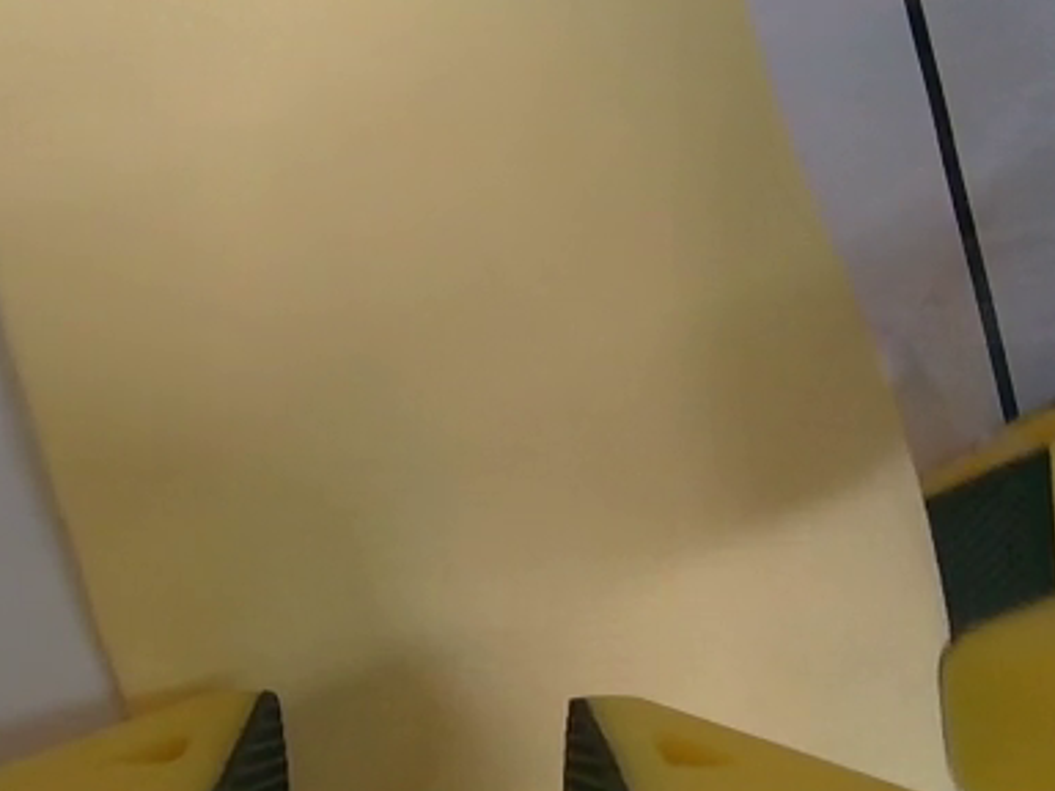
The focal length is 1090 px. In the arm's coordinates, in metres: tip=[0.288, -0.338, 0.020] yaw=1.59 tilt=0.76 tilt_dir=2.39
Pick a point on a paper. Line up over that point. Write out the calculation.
Paper: at (449, 369)
Where the gripper would land: (370, 719)
Error right in the picture ≈ 0.009 m
Error up in the picture ≈ 0.033 m
Picture right, in the arm's axes = (cos(yaw), sin(yaw)) = (cos(1.59), sin(1.59)) = (-0.019, 1.000)
Picture up, in the arm's axes = (-sin(yaw), cos(yaw)) = (-1.000, -0.019)
Move = error right * picture right + error up * picture up = 0.009 * (-0.019, 1.000) + 0.033 * (-1.000, -0.019) = (-0.033, 0.008) m
Goal = tip + move = (0.288, -0.338) + (-0.033, 0.008) = (0.255, -0.330) m
Distance to move = sqrt((-0.033)^2 + 0.008^2) = 0.034 m
Lined up to begin with (within 0.02 m)? 0.034 >= 0.02, so no
